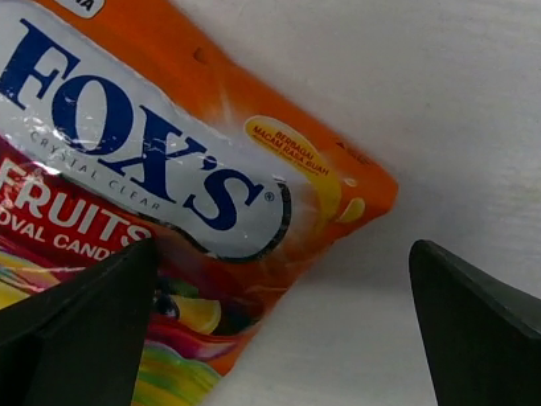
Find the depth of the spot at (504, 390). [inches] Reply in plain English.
I'd say 3.4 in.

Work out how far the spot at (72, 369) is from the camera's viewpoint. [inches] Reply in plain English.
The camera is 3.7 in from the spot at (72, 369).

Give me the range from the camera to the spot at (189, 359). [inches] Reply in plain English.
I'd estimate 6.6 in.

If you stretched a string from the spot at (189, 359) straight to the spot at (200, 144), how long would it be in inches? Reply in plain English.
It's about 2.9 in.

